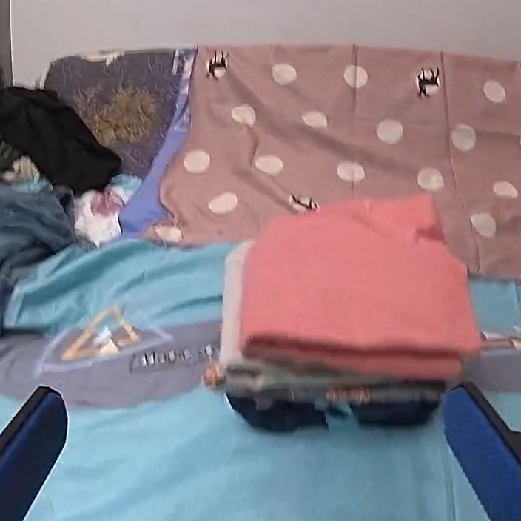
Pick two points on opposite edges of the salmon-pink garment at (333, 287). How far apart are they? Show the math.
Real span ≈ 19.8 cm
Edge pixels: (243, 287), (468, 287)
Span in pixels = 468 - 243 = 225 px
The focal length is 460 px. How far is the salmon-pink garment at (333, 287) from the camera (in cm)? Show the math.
Distance from the camera = focal length × real span / span in pixels = 460 × 19.8 / 225 = 40.5 cm
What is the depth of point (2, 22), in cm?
273.3
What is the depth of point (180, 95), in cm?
124.1
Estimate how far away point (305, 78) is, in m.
1.190
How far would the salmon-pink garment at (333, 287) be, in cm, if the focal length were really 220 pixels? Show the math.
Distance from the camera = focal length × real span / span in pixels = 220 × 19.8 / 225 = 19.4 cm
